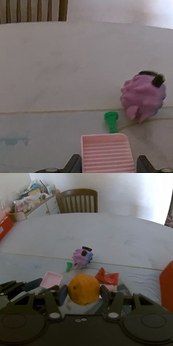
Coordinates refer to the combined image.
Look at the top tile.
Question: Tell me which of the purple toy located at column 144, row 96 and the pink ridged tray located at column 107, row 157 sits nearer to the lens.
Answer: The pink ridged tray is the nearer one.

Question: Please determine how far apart the green peg located at column 110, row 121 and the purple toy located at column 144, row 96 are. Use m.
Answer: ~0.045 m

Question: the purple toy located at column 144, row 96, width
Use m.
Answer: About 0.052 m, judging by the image.

Question: Tell me the distance from the camera to the green peg located at column 110, row 121. Use m.
Answer: The camera is 0.230 m from the green peg located at column 110, row 121.

